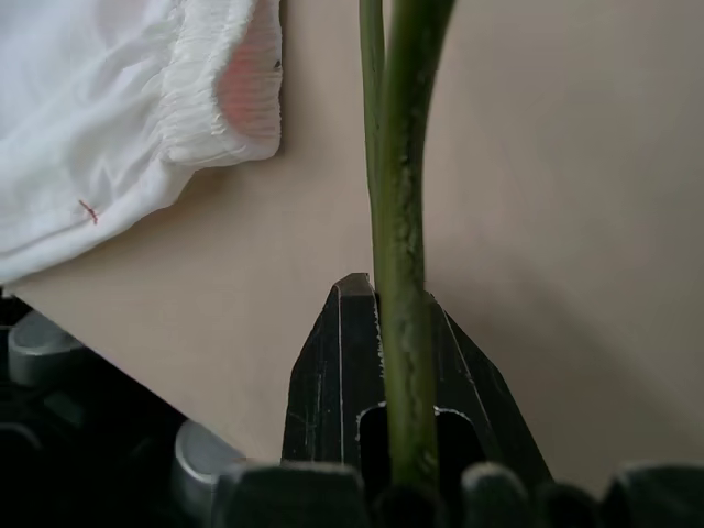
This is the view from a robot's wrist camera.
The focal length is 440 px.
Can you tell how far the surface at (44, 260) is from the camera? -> Roughly 18.9cm.
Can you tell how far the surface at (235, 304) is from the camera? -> Roughly 15.7cm.
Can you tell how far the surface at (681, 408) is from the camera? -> Roughly 10.2cm.
